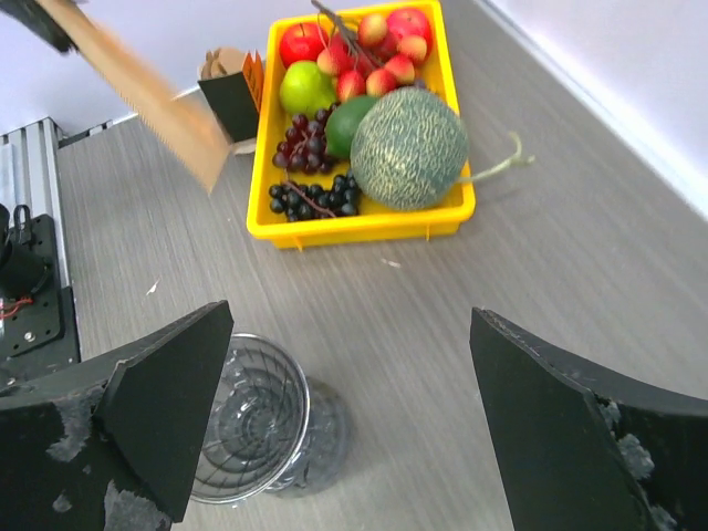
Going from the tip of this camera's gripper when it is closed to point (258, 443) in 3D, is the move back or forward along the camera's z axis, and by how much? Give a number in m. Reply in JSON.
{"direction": "forward", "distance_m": 0.170}

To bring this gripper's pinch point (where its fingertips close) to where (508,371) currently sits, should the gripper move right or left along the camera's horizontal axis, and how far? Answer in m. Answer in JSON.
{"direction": "right", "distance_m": 0.043}

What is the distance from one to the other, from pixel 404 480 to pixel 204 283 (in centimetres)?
31.4

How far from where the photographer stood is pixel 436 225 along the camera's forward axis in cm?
47.4

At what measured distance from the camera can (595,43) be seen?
1.774 feet

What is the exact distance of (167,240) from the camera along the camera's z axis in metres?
0.56

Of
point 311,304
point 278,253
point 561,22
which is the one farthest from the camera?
point 561,22

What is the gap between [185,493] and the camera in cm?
11.4

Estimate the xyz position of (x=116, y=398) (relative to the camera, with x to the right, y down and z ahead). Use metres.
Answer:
(-0.045, 0.025, 0.080)

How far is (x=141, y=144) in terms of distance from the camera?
2.129 ft

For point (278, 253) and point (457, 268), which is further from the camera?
point (278, 253)

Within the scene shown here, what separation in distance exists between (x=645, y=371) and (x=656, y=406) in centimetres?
42.2

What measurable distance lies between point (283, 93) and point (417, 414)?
0.43m

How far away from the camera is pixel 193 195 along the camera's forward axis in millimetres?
588

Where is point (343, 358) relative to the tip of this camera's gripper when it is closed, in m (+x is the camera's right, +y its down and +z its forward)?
(-0.010, 0.081, 0.306)

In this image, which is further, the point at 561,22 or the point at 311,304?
the point at 561,22

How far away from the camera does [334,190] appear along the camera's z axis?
0.52 metres

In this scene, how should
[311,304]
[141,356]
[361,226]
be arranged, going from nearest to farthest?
[141,356] < [361,226] < [311,304]

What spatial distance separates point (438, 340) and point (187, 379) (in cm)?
36.3

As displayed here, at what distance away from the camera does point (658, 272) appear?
45.0 cm

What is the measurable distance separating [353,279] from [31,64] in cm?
59.1

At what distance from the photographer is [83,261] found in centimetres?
56.5

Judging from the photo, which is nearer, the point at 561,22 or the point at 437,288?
the point at 437,288

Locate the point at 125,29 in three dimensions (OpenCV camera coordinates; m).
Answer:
(-0.349, -0.357, 0.649)

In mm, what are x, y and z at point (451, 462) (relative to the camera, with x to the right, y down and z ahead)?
(89, 182, 397)

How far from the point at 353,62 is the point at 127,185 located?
0.36 meters

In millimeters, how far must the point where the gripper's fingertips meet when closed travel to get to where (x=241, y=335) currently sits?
174
